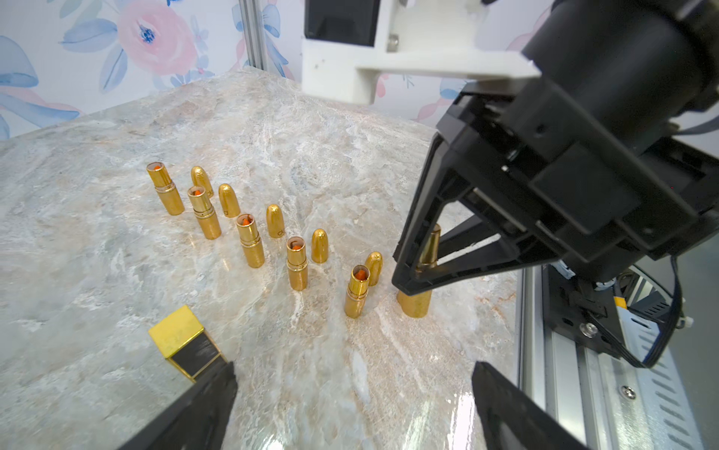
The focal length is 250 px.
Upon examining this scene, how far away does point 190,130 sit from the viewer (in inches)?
17.16

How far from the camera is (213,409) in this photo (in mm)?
79

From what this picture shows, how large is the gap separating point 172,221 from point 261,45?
575 millimetres

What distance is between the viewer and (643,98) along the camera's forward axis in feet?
0.260

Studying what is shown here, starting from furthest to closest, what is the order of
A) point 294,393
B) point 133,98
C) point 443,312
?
1. point 133,98
2. point 443,312
3. point 294,393

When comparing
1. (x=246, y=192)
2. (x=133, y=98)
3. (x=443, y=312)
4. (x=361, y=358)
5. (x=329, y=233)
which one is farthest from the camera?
(x=133, y=98)

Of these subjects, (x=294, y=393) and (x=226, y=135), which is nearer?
(x=294, y=393)

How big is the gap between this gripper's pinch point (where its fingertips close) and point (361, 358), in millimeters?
139

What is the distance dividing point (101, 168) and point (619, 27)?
0.513 m

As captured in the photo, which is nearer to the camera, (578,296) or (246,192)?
(578,296)

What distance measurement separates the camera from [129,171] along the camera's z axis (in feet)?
1.160

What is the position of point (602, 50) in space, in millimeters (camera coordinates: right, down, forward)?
(81, -54, 82)

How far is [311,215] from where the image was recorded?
13.17 inches

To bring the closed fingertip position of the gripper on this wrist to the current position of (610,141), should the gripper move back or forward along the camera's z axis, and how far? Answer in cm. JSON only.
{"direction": "back", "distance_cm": 2.6}

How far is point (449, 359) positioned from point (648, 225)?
189mm

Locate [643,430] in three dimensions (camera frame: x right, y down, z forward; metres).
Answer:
(0.238, 0.155, 0.207)

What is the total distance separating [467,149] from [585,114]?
0.032m

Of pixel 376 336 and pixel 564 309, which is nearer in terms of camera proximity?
pixel 376 336

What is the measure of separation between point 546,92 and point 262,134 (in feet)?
1.493

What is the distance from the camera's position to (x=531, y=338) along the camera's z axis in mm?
249

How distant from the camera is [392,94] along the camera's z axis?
589mm

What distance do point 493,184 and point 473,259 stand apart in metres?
0.048

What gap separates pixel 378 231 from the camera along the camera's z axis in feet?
1.075

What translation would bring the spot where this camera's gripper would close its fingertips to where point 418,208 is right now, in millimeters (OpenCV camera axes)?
(31, -60, 27)

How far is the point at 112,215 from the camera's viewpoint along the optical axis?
299 mm

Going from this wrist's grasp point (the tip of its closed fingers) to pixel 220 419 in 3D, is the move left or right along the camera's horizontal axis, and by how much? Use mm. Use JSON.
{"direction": "left", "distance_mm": 44}

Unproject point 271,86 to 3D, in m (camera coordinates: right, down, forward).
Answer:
(-0.195, -0.314, 0.594)
